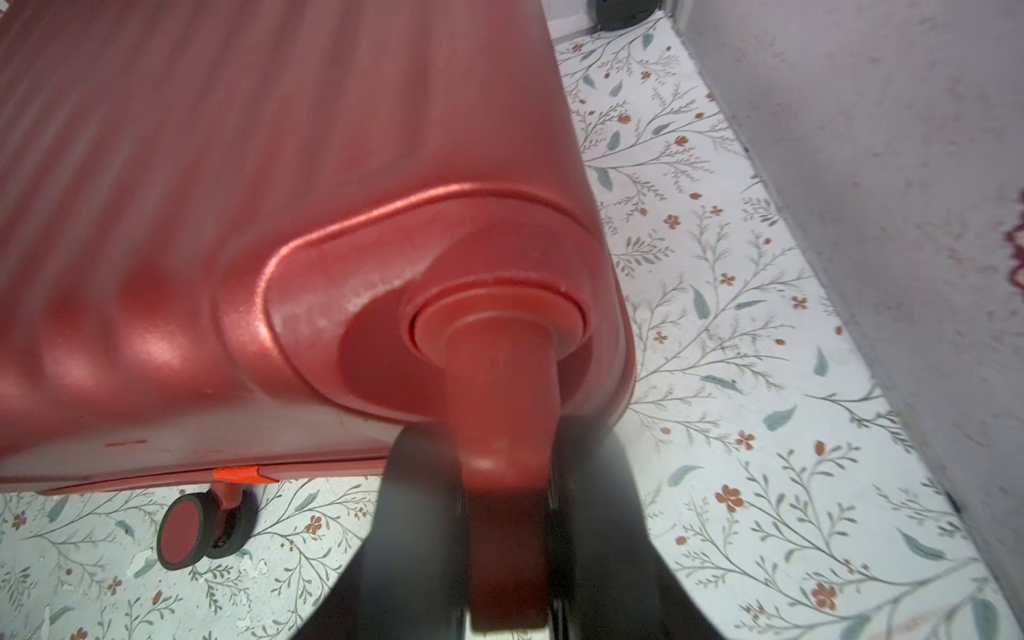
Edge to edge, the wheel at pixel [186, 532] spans 5.2 centimetres.
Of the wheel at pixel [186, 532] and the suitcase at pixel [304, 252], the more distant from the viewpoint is the wheel.
